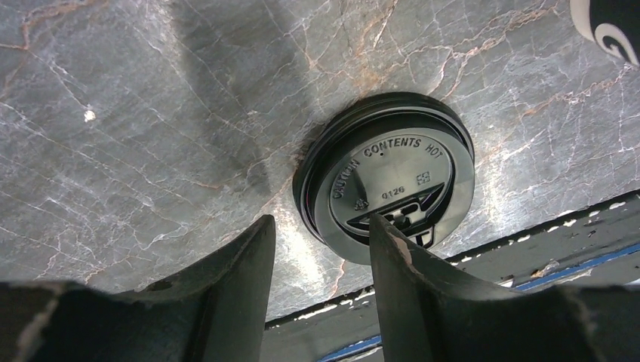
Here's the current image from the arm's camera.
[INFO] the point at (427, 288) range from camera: 7 cm
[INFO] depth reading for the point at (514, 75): 14 cm
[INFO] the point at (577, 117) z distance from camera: 17 cm
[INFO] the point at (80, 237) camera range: 15 cm
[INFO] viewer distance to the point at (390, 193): 15 cm
